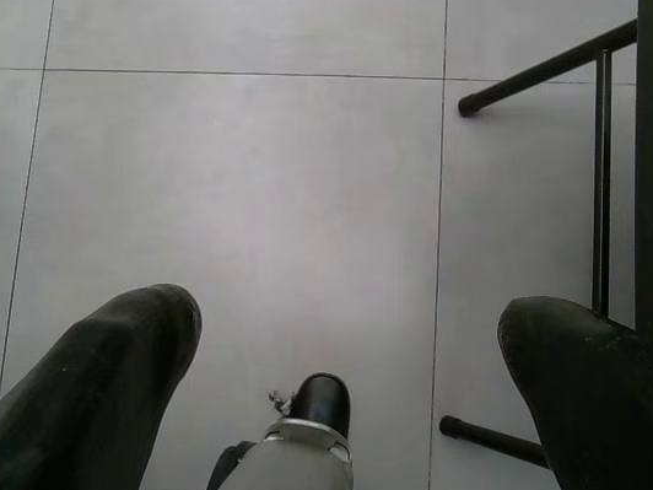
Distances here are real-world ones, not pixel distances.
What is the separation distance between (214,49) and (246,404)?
49.0cm

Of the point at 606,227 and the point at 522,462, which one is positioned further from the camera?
the point at 522,462

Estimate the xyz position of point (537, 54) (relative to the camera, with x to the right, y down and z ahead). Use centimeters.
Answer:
(28.5, -25.8, 69.2)

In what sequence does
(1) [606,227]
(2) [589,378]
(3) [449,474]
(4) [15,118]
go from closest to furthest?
(2) [589,378], (1) [606,227], (3) [449,474], (4) [15,118]

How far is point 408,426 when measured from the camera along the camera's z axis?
630 millimetres

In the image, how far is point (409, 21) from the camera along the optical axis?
0.702 metres

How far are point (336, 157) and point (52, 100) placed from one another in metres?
0.418

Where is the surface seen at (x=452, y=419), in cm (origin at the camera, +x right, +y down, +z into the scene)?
(15.6, 21.7, 61.9)

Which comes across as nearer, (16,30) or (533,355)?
(533,355)

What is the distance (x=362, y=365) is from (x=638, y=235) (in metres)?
0.409

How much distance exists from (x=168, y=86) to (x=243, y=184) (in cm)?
18.0

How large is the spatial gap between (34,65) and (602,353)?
0.833 m

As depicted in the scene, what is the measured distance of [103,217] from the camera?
0.674 meters

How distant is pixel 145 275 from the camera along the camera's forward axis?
66.2cm

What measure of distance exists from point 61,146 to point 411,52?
1.665ft

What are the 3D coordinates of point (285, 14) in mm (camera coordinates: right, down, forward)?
(-59, -326, 707)

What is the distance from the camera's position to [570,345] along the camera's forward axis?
0.080 metres

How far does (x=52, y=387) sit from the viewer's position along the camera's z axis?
0.201 ft

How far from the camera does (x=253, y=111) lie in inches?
27.08

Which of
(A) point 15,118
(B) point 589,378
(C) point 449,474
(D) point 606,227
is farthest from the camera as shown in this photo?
(A) point 15,118

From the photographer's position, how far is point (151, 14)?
71.1 cm

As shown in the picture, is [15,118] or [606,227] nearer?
[606,227]

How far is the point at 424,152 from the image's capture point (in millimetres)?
678
